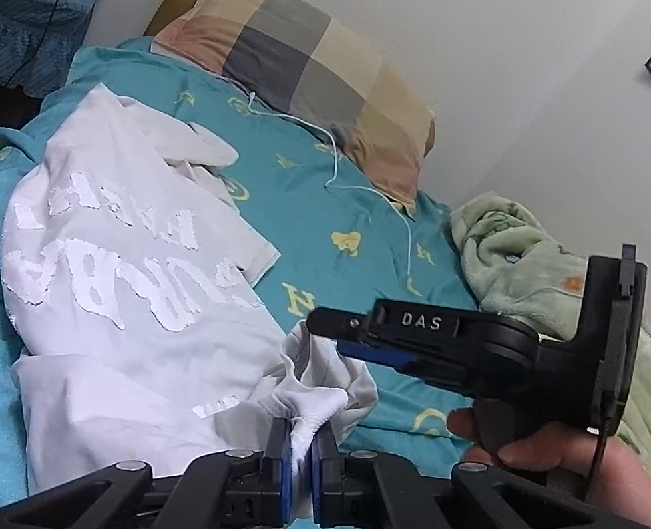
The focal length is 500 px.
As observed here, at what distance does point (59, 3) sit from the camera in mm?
798

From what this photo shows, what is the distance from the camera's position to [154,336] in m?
0.30

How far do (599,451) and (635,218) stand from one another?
113.2cm

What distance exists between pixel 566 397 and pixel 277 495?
15.6 cm

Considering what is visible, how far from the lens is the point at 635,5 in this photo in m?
1.29

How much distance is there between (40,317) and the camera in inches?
9.65

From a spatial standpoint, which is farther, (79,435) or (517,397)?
(517,397)

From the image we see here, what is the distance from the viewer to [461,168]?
1638mm

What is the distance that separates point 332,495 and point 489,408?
0.16m

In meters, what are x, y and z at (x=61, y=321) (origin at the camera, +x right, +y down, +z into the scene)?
(-0.147, 0.029, 0.250)

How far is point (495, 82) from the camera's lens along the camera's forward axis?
148.5 centimetres

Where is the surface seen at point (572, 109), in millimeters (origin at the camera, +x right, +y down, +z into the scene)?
(788, -508, 1406)

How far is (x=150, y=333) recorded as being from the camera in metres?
0.30

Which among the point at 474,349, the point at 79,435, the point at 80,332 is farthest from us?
the point at 80,332

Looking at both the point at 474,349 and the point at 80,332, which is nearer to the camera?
the point at 474,349

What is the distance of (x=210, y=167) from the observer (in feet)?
1.94

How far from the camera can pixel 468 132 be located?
5.148 ft

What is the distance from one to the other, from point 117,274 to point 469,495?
27.5 cm

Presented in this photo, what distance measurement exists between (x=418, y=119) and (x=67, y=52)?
0.91 metres

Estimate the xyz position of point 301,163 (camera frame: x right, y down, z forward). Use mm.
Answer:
(-40, -174, 853)

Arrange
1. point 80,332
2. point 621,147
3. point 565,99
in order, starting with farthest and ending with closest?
point 565,99, point 621,147, point 80,332

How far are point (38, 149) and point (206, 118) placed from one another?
357 millimetres

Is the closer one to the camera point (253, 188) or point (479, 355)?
point (479, 355)
